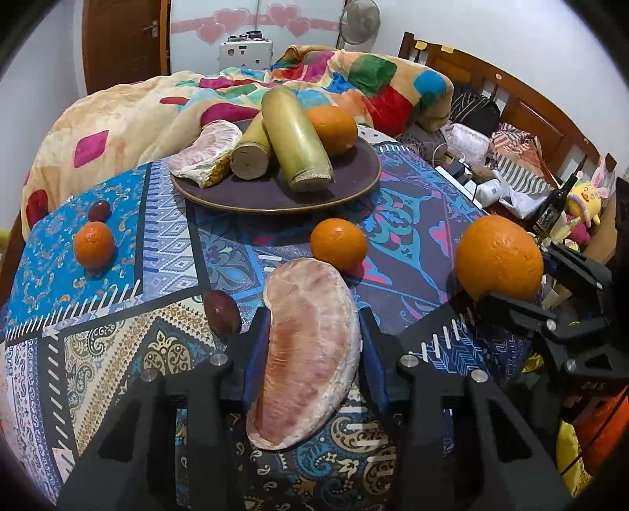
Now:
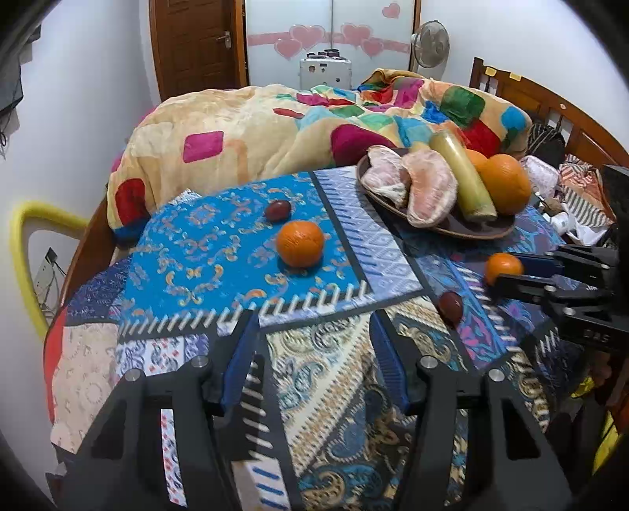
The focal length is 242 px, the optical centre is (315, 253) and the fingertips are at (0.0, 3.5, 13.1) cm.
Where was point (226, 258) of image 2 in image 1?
[57, 266]
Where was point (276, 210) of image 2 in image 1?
[94, 212]
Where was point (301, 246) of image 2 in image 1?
[83, 250]
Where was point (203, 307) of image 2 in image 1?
[38, 314]
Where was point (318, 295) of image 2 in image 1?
[101, 298]
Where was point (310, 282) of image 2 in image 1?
[99, 283]
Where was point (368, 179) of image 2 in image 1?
[171, 161]
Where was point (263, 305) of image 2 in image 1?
[66, 309]
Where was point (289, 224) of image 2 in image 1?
[82, 228]
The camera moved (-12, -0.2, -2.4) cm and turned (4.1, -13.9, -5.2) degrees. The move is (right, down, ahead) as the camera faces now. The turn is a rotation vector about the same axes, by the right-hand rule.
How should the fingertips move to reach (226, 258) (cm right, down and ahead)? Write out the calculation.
Match in image 1: (57, 266)
Lens distortion: too large to triangulate
Depth ≈ 19.4 cm
Right of the camera ≈ -7.5 cm
Down from the camera ≈ 0.5 cm
Offset = (right, down, depth) − fingertips = (-7.5, 0.5, 19.4) − (0.0, 3.5, 13.1) = (-7.5, -3.0, 6.3) cm
Between the fingers? no
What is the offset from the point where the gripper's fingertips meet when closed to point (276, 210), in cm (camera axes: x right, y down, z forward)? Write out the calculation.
Match in image 1: (94, 212)
Lens distortion: too large to triangulate
Depth ≈ 22.0 cm
Right of the camera = (x − centre x) × depth ÷ focal length = (276 − 315) × 22.0 ÷ 242 = -3.5 cm
Down from the camera = (y − centre y) × depth ÷ focal length = (210 − 253) × 22.0 ÷ 242 = -3.9 cm
Offset = (right, down, depth) − fingertips = (-3.5, -3.9, 22.0) − (0.0, 3.5, 13.1) = (-3.5, -7.4, 8.9) cm
Between the fingers? no
